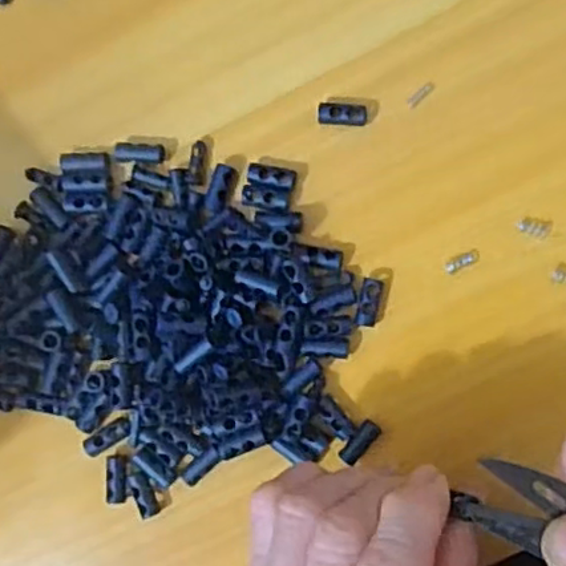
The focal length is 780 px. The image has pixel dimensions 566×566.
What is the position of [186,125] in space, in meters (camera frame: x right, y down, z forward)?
(-0.037, -0.061, 0.311)

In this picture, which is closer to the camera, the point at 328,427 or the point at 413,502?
the point at 413,502

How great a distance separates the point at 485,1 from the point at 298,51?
73 mm

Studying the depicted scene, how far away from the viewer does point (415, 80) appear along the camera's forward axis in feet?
0.973

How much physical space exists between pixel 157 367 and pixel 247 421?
1.58 inches

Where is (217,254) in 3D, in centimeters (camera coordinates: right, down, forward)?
(-2.4, -1.0, 29.9)

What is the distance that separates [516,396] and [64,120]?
20.8cm

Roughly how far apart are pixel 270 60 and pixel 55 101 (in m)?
0.088

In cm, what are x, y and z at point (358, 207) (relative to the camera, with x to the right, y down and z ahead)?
(3.0, -2.9, 29.9)

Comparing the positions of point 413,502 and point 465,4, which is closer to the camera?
point 413,502

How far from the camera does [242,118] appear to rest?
309 mm

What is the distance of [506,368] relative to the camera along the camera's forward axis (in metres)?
0.288

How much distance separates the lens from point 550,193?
0.940ft

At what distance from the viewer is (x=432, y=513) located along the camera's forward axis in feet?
0.707

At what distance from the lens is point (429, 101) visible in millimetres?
295

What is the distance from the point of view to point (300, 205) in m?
0.301

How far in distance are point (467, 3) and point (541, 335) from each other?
0.128 meters

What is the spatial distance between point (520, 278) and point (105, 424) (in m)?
0.170

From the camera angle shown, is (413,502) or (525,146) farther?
(525,146)

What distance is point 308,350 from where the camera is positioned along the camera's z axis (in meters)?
0.291

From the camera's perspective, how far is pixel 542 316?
285mm
